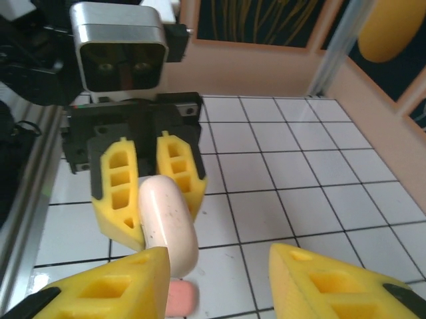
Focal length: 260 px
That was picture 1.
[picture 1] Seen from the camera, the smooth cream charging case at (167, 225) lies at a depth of 12 cm.
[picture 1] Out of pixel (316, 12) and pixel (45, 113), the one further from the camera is pixel (316, 12).
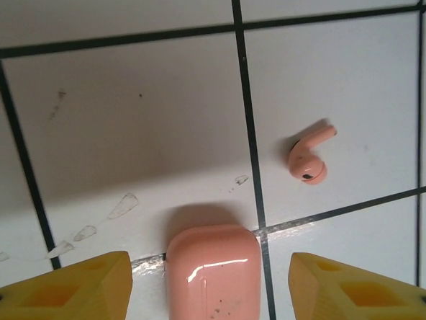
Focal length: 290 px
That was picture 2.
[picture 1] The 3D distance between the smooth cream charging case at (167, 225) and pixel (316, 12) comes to 73 cm.
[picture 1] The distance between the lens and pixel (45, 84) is 23 cm.
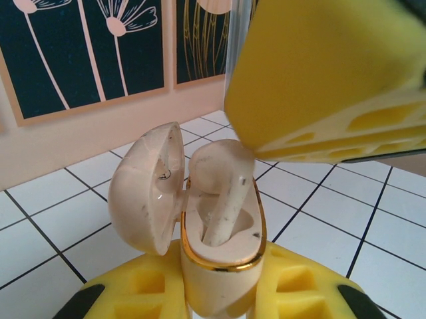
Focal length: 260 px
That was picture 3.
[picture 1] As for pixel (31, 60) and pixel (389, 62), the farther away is pixel (389, 62).
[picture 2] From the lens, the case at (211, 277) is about 12 cm away.
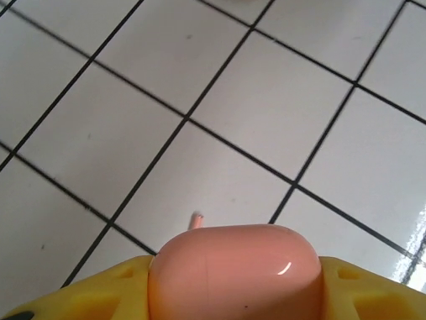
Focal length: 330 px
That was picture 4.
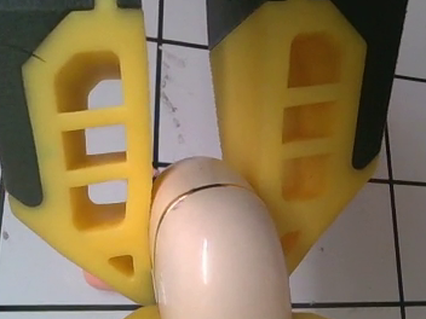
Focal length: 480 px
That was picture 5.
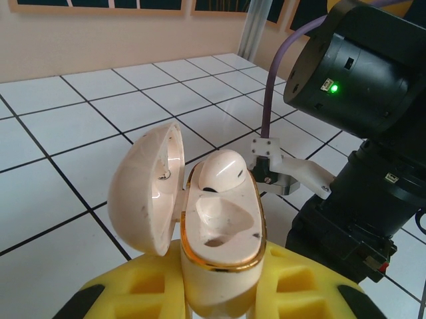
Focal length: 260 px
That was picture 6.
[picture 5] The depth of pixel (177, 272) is 8 cm.
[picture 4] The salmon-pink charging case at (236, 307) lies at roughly 8 cm from the camera.
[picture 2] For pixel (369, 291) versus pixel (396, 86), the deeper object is pixel (396, 86).
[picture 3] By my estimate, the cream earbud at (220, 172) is 7 cm from the camera.
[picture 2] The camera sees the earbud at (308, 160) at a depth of 14 cm.
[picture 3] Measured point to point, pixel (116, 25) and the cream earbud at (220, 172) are 53 cm apart.
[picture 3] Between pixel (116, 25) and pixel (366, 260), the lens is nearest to pixel (366, 260).
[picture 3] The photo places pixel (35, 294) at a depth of 29 cm.
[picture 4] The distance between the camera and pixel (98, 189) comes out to 26 cm.
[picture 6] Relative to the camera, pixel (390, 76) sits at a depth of 14 cm.
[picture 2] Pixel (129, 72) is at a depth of 12 cm.
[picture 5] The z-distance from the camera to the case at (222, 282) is 8 cm.
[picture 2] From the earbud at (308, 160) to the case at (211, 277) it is 7 cm.
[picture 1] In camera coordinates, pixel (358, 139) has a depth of 66 cm.
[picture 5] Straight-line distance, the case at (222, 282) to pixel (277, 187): 3 cm.
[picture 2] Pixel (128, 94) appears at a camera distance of 12 cm.
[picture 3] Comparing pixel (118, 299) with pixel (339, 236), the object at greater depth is pixel (339, 236).
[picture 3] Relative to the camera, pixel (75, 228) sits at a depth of 38 cm.
